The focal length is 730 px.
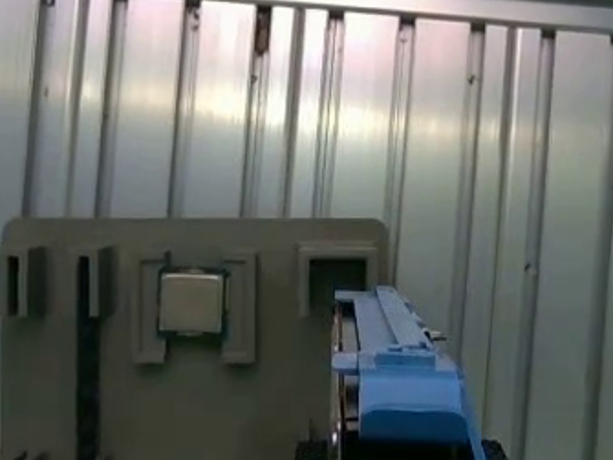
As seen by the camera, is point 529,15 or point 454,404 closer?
point 454,404

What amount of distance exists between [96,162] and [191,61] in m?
0.08

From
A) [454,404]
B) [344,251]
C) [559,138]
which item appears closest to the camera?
[454,404]

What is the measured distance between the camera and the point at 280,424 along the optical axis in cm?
39.5

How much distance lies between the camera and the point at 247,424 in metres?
0.40

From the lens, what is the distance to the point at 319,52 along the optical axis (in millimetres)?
400

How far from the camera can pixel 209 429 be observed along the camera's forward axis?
397 mm

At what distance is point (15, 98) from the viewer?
1.326ft

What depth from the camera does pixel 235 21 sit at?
400mm

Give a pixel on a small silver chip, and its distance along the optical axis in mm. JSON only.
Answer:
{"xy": [193, 301], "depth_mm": 383}

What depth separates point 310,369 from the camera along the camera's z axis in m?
0.39

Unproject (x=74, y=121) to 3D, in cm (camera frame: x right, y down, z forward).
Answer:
(-12.8, -6.0, 40.5)

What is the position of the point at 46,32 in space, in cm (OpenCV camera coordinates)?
(-14.5, -11.0, 40.6)

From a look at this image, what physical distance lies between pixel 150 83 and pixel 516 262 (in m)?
0.23

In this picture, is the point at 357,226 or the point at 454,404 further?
the point at 357,226

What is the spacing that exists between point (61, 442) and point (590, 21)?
369 millimetres

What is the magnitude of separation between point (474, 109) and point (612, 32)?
0.09 metres

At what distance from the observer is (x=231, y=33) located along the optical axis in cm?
40.1
